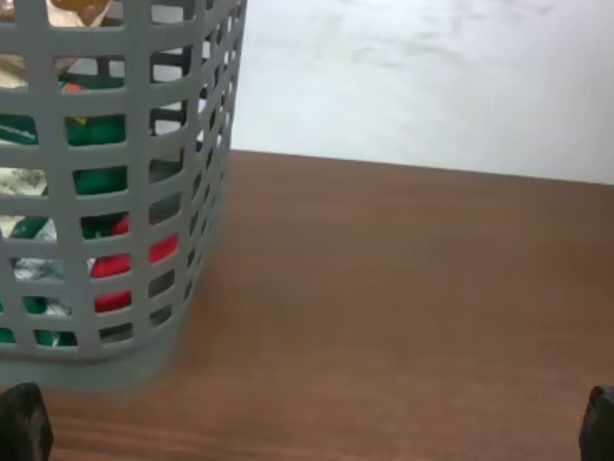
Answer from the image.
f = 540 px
What's the range from the camera to the point at (2,44)?
1: 368 mm
2: 173 mm
3: 785 mm
4: 81 mm
2
nearer the camera? the point at (45,205) or the point at (303,433)
1: the point at (45,205)
2: the point at (303,433)
1
Estimate the true distance between the point at (45,205) and the point at (75,368).
1: 113 mm
2: 55 mm
3: 232 mm
1
Roughly how far is the point at (508,253) from the point at (2,44) in the actual scene?
1: 420 mm
2: 607 mm
1
At what distance from the camera does the point at (75,368) appear?
1: 150 mm
2: 78 mm
3: 291 mm
3
what's the real distance the point at (475,192) to the point at (303,433)
1: 81 mm
2: 369 mm
3: 173 mm
4: 790 mm
2
